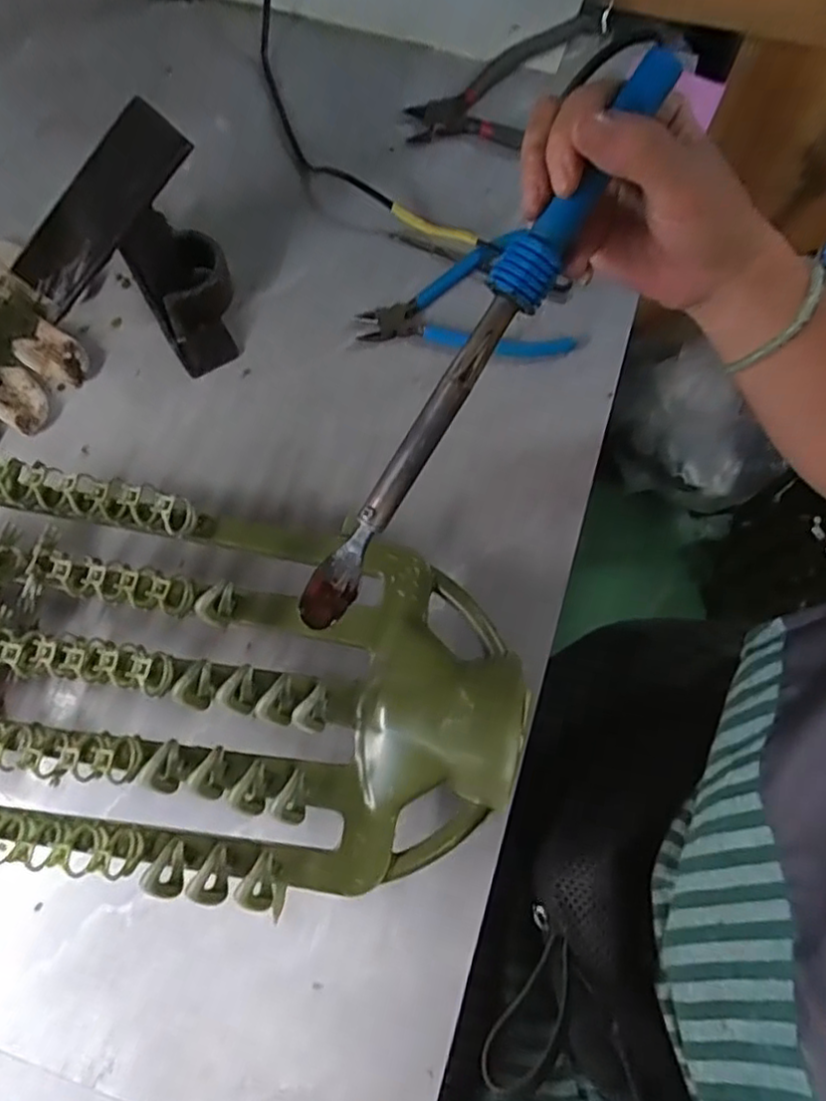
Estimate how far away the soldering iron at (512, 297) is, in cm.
30.6
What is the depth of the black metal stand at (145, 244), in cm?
43.4
